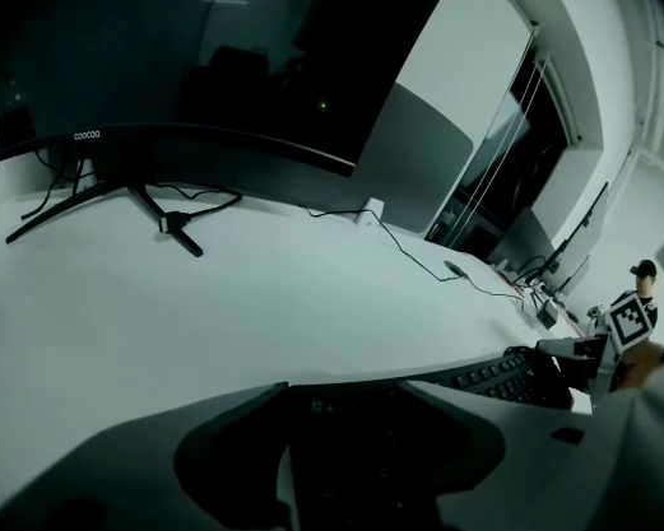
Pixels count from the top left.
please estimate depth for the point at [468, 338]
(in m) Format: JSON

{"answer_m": 0.211}

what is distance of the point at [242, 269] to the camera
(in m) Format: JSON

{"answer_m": 0.179}

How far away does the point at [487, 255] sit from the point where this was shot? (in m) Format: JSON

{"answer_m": 0.564}

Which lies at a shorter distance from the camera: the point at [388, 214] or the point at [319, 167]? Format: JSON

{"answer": "point at [319, 167]"}

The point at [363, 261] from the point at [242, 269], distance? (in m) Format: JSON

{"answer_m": 0.160}

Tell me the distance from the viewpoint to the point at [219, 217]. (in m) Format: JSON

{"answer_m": 0.240}

